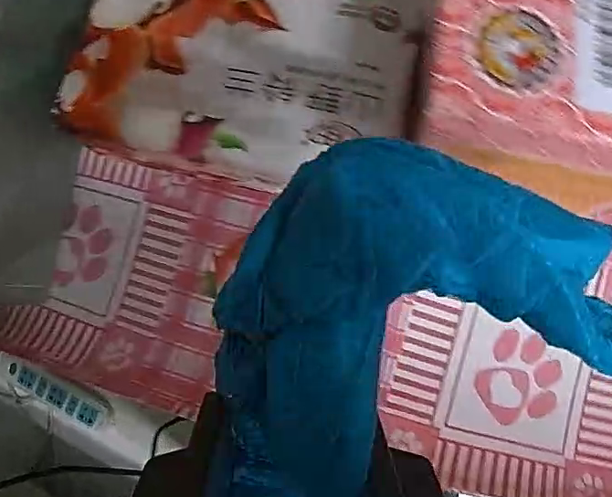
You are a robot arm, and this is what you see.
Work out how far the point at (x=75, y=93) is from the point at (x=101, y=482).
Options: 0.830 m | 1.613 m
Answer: 0.830 m
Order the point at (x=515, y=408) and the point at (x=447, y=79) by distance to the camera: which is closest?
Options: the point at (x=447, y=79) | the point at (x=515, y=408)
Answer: the point at (x=447, y=79)
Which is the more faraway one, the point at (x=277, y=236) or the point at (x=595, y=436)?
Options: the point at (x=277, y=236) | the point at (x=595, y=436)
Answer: the point at (x=595, y=436)
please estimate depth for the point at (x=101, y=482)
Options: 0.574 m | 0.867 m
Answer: 0.867 m
